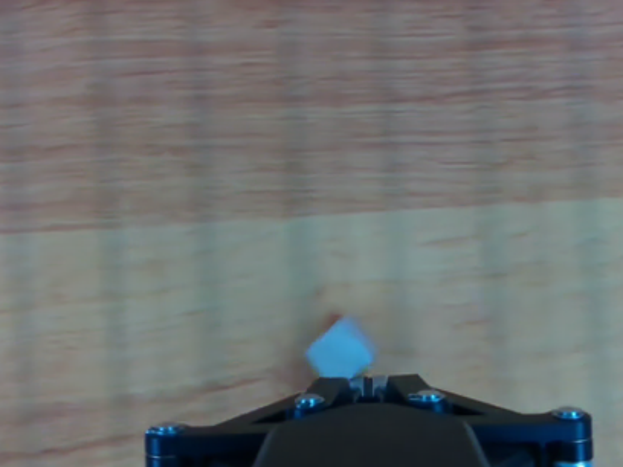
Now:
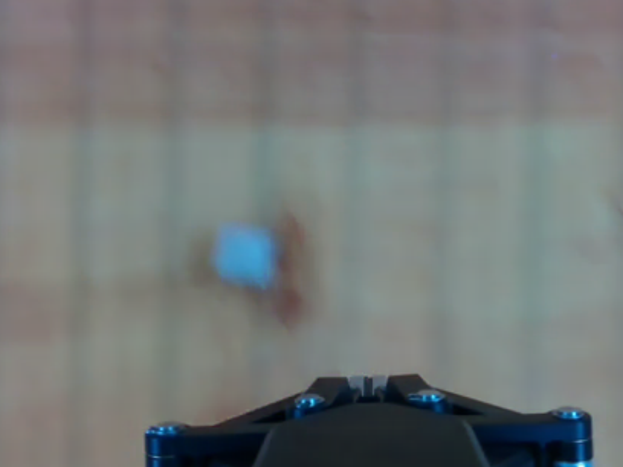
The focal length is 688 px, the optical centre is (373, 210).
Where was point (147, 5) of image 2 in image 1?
[167, 94]
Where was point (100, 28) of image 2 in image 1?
[118, 120]
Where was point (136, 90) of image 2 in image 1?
[160, 184]
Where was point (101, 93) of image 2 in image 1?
[124, 189]
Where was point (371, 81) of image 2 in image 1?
[407, 164]
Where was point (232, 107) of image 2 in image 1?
[262, 197]
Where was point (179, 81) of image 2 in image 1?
[205, 173]
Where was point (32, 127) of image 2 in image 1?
[53, 227]
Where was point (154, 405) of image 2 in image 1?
out of view
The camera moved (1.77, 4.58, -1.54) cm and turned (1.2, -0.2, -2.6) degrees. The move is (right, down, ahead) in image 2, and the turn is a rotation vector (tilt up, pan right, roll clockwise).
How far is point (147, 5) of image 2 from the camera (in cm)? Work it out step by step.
Match in image 1: (167, 94)
Lens distortion: small
With the camera's turn undone = (167, 94) rotated by (-1.2, 0.2, 2.6) degrees = (175, 100)
Parallax in y = 100 − 5 = 95 px
Pixels from centre = 100 − 210 = -110 px
Depth = (focal length × move down − pixels from centre × move ahead) / parallax = (688 × 4.58 − (-110) × (-1.54)) / 95 = (3151.04 − 169.4) / 95 = 2981.64 / 95 = 31.4 cm
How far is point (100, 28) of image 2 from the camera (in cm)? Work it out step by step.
Match in image 1: (118, 120)
Lens distortion: small
With the camera's turn undone = (118, 120) rotated by (-1.2, 0.2, 2.6) degrees = (125, 123)
Parallax in y = 123 − 28 = 95 px
Pixels from centre = 123 − 210 = -87 px
Depth = (focal length × move down − pixels from centre × move ahead) / parallax = (688 × 4.58 − (-87) × (-1.54)) / 95 = (3151.04 − 133.98) / 95 = 3017.06 / 95 = 31.8 cm
